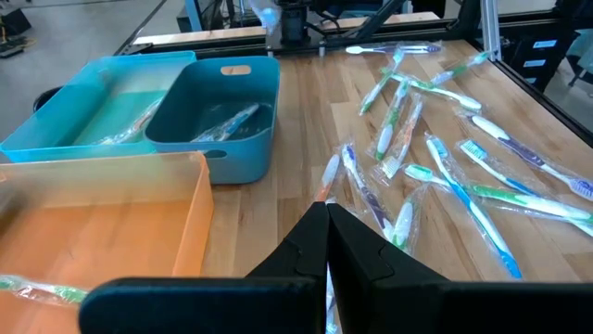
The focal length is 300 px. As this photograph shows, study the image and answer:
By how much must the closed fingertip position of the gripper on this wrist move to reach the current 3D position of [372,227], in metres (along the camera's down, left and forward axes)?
(0.041, -0.066, 0.203)

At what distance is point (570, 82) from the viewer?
2.152 metres

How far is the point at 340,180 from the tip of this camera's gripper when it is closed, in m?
0.259

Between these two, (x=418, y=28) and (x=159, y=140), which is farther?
(x=418, y=28)

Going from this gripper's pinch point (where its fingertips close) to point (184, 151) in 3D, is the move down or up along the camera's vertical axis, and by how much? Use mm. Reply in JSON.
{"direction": "up", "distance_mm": 38}

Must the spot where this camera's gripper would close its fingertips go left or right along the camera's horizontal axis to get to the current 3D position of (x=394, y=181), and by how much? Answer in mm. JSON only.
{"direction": "right", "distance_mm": 104}

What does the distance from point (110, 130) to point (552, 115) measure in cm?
67.2

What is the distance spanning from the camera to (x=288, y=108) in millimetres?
493

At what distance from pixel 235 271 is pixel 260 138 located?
5.44 inches

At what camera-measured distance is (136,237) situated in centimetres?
32.9

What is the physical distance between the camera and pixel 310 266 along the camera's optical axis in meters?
0.062

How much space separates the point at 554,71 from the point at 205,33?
0.844 m

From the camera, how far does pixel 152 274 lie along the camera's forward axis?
29.6 cm

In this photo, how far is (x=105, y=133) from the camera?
472 mm

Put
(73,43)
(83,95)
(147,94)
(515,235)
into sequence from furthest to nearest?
(73,43) > (147,94) > (83,95) > (515,235)

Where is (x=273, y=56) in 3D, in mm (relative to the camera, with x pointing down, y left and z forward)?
(-240, 52, 633)

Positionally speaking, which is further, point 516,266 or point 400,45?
point 400,45

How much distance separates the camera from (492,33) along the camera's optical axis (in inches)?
22.46

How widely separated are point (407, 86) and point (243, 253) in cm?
38.1

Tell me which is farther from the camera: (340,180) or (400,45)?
(400,45)

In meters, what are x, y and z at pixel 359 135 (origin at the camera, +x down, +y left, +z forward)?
(-0.048, -0.086, 0.427)

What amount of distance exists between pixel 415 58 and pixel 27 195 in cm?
64.8

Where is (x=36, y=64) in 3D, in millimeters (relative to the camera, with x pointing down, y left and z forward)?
(-1027, 2559, 2902)

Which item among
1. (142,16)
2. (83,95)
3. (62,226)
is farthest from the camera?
(142,16)

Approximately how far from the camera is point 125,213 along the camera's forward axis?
35.2 centimetres

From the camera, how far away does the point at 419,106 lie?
457 millimetres

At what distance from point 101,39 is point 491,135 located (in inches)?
157.81
